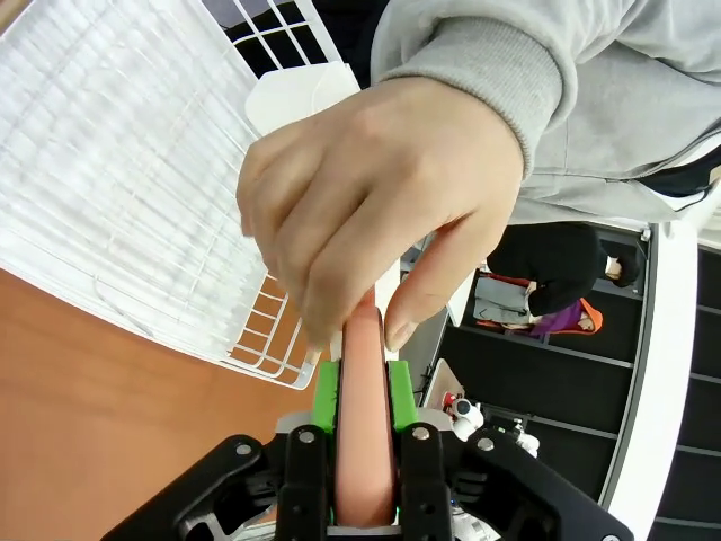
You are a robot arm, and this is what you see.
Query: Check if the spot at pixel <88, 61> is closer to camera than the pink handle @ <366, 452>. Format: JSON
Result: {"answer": false}
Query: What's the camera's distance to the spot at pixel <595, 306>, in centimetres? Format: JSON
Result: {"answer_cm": 454.7}
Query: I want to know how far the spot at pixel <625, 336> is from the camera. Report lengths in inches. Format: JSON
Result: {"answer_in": 168.0}
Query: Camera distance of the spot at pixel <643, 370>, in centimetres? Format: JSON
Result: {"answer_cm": 394.3}
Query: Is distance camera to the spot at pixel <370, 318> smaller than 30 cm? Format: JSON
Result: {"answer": true}
